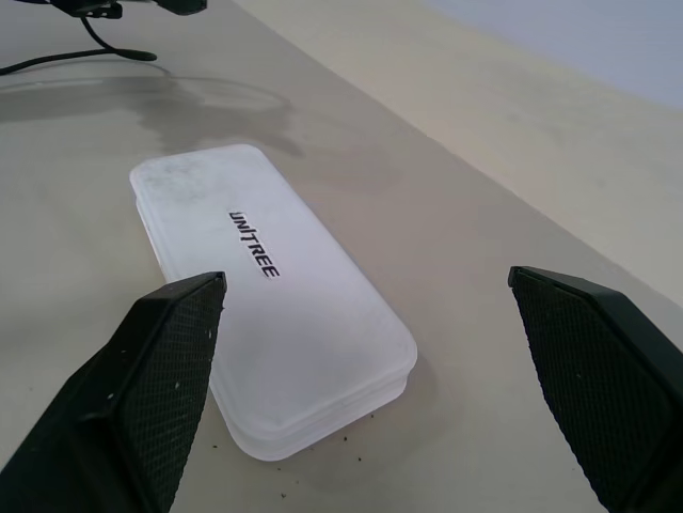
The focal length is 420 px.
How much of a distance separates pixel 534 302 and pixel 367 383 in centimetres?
9.9

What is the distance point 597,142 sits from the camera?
0.44 metres

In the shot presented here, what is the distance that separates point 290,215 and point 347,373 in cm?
10.9

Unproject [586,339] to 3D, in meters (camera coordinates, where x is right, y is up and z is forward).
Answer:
(0.044, -0.015, 0.073)

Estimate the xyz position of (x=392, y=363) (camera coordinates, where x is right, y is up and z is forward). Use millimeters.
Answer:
(24, -47, 184)

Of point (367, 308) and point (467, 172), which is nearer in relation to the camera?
point (367, 308)

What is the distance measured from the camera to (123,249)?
24.4 centimetres

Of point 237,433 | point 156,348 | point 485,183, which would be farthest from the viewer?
point 485,183

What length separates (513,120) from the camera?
45.9cm

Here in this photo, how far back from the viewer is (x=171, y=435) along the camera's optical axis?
0.227 feet

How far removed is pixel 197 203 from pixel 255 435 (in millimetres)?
143

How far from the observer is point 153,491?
0.208 feet

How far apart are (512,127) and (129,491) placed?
0.47 m

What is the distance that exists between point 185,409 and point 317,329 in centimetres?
11.6

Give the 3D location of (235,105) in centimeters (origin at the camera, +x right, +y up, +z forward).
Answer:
(-9.3, 13.7, 38.6)

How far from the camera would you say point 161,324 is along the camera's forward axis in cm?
6.9

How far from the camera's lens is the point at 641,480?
61 mm

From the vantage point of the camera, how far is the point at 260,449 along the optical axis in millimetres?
157

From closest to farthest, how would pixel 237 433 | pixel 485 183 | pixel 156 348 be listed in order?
pixel 156 348, pixel 237 433, pixel 485 183

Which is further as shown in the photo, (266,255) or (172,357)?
(266,255)

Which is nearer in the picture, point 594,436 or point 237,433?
point 594,436

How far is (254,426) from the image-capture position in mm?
156

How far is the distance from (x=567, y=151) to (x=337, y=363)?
36.7 cm
